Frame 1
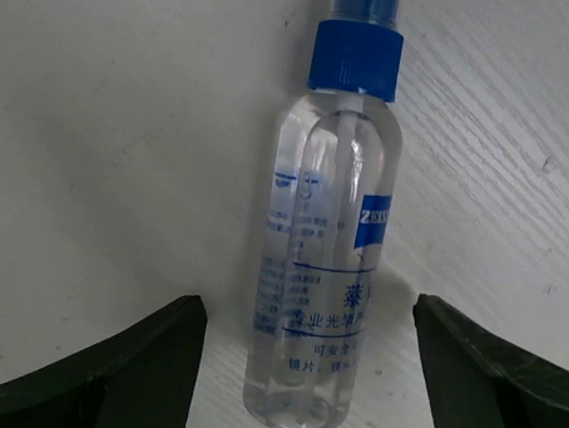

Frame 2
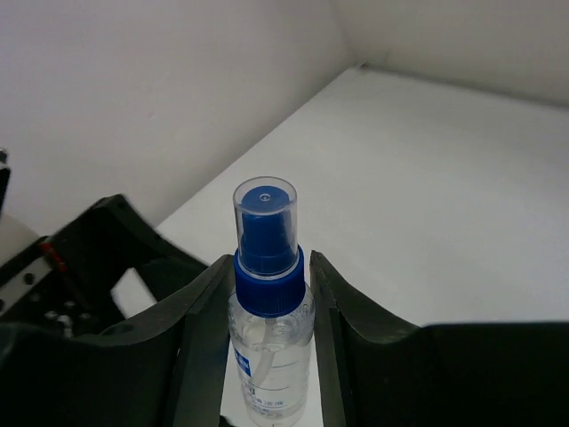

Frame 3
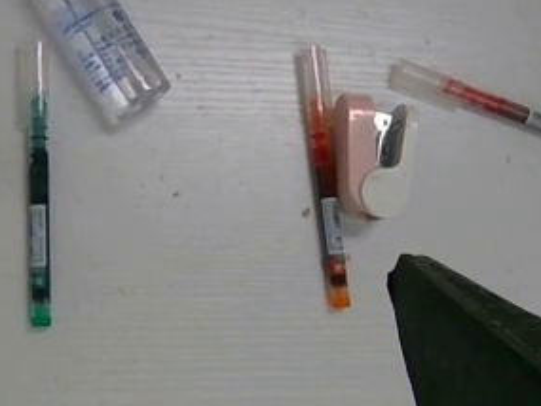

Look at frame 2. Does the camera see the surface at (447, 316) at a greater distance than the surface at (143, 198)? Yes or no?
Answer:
No.
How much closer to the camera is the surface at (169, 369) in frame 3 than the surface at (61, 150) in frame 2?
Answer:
0.254 metres.
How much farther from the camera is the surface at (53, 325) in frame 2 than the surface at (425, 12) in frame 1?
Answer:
0.055 metres.
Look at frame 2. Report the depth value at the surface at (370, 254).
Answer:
0.463 metres.
